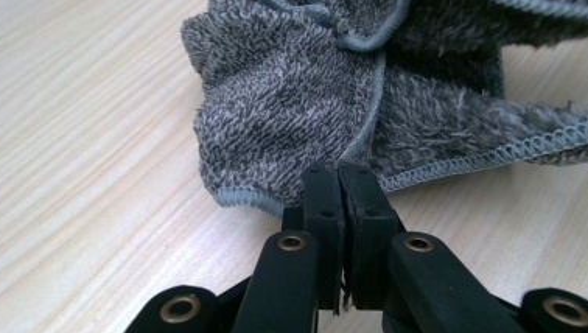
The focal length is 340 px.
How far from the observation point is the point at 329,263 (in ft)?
0.26

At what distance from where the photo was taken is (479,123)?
0.10 metres

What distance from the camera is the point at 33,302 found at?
13.0 centimetres

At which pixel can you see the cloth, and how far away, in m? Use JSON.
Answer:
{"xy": [319, 87], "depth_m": 0.111}

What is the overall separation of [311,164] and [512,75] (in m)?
0.11

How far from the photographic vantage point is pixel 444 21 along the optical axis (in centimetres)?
11.2

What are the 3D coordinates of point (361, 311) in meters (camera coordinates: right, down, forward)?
(0.022, 0.048, 0.108)

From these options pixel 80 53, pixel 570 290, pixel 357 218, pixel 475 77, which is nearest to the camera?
pixel 357 218

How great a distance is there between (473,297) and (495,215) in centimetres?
7.6

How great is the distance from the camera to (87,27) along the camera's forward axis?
0.23 metres

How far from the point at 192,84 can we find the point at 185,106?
0.01 meters

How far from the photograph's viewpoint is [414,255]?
0.215 ft

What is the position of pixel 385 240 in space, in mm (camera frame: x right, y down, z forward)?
(20, 17, 75)

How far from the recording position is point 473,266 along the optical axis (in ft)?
0.36

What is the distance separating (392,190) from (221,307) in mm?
68

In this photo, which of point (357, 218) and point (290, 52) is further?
point (290, 52)

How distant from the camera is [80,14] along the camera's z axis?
0.24 m

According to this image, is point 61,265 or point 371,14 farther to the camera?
point 61,265
